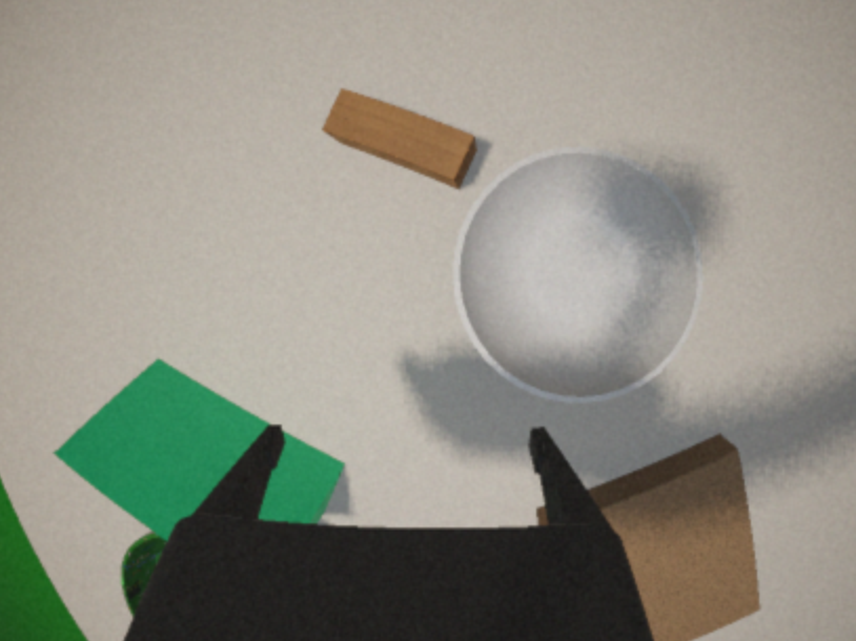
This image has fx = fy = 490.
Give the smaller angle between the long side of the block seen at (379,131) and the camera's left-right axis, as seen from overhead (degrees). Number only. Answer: 24
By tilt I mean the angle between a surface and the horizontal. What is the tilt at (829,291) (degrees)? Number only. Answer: 0
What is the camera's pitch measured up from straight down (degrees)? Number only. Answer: 11
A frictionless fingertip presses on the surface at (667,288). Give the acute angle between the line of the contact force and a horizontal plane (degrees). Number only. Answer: 41
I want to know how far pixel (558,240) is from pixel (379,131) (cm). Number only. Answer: 10.4
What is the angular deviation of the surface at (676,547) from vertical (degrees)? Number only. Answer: 90
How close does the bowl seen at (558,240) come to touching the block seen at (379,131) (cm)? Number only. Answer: 1.4
